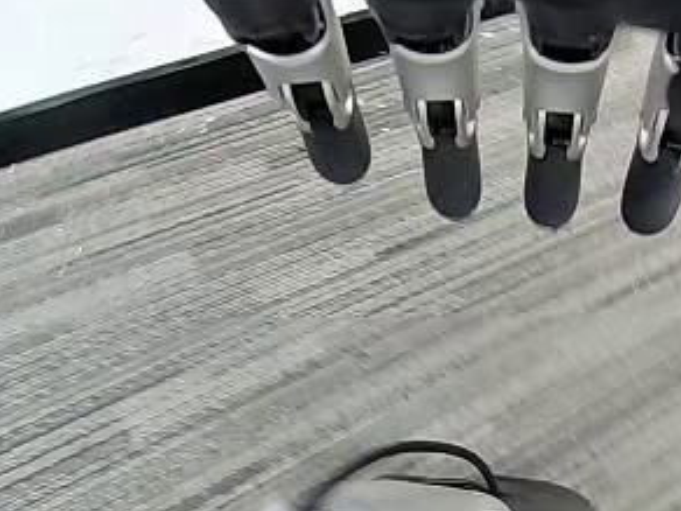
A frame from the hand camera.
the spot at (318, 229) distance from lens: 66.4 centimeters
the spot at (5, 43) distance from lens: 64.3 centimeters
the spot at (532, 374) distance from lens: 60.9 centimeters
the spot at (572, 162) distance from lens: 17.5 centimeters
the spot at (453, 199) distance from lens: 19.0 centimeters
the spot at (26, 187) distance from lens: 67.0 centimeters
